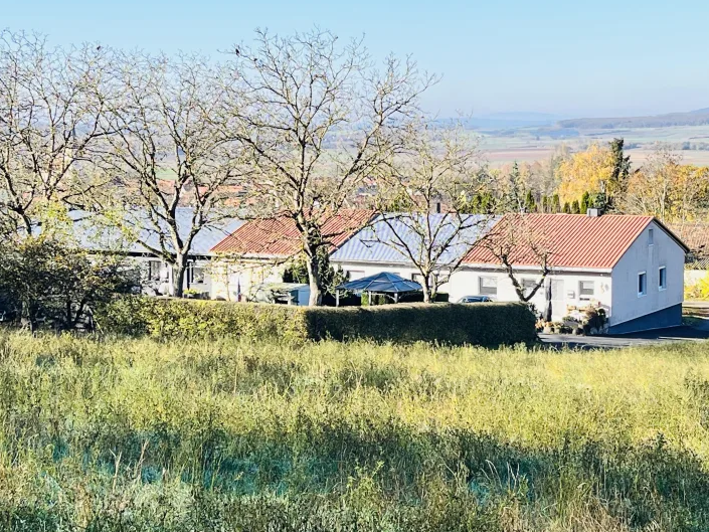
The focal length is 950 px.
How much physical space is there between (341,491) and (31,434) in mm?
2305

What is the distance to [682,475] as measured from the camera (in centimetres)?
612

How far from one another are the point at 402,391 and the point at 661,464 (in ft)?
11.7

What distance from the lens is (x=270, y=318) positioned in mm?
22452

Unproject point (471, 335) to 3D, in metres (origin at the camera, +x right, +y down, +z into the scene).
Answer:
(3.41, 2.03, 27.63)

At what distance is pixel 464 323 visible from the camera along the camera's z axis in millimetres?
27267

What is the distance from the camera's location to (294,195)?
27654mm

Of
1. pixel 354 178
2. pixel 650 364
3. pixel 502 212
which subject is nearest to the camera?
pixel 650 364

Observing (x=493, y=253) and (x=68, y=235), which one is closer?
(x=68, y=235)

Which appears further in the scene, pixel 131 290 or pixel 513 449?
pixel 131 290

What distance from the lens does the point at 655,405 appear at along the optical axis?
369 inches

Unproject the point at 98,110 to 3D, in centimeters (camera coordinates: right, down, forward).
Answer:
(-759, -462, 2810)

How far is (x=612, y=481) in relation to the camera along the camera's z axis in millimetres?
5945

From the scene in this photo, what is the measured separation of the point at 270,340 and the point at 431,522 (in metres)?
15.3

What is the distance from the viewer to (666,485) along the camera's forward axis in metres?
5.94

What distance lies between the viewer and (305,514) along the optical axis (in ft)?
15.1

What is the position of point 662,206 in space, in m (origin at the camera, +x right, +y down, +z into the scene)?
(23.74, -4.58, 72.60)

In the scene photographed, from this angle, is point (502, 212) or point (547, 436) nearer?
point (547, 436)

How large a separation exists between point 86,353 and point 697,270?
59.1 metres

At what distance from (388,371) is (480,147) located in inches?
986

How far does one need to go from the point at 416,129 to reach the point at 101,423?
24375mm

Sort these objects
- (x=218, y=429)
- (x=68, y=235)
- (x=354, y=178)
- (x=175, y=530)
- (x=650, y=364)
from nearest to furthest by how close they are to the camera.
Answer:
(x=175, y=530) < (x=218, y=429) < (x=650, y=364) < (x=68, y=235) < (x=354, y=178)

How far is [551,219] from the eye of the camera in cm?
4761
